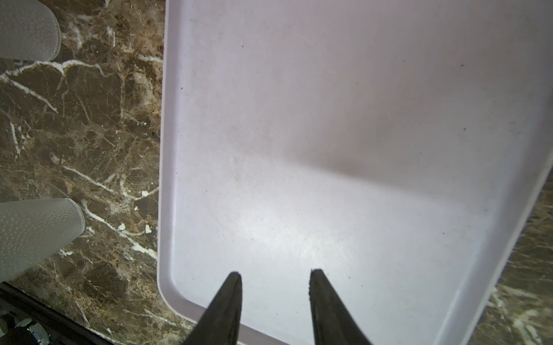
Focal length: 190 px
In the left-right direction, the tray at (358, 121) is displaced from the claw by 62 mm right.
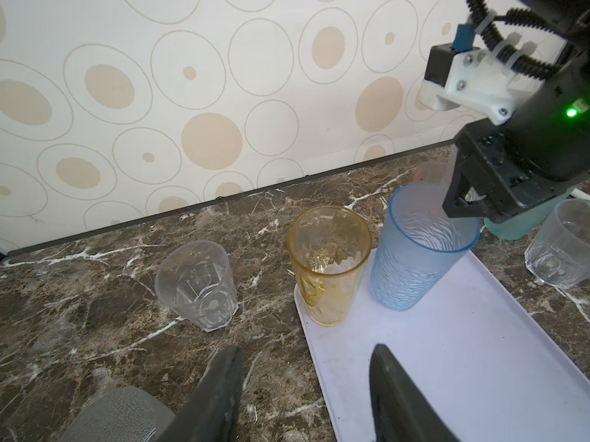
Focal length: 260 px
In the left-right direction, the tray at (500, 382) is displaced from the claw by 218 mm right.
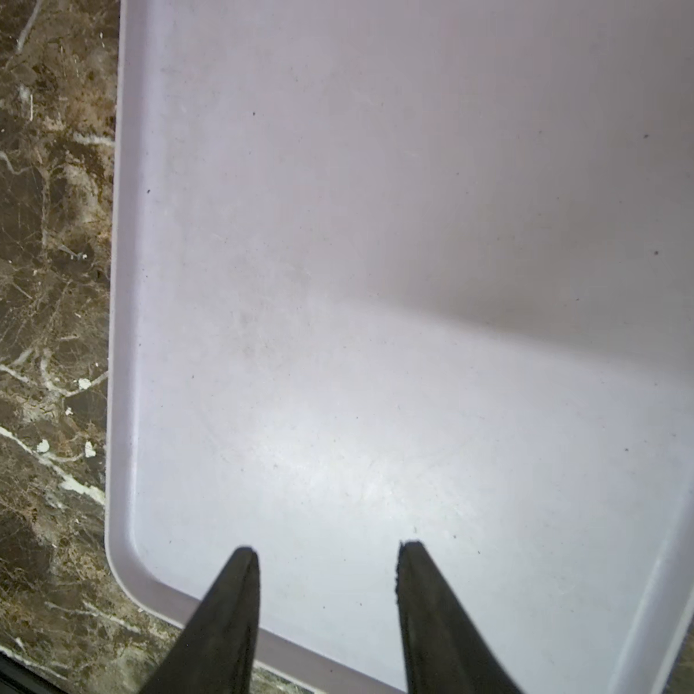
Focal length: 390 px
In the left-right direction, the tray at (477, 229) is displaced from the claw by 61 mm right.
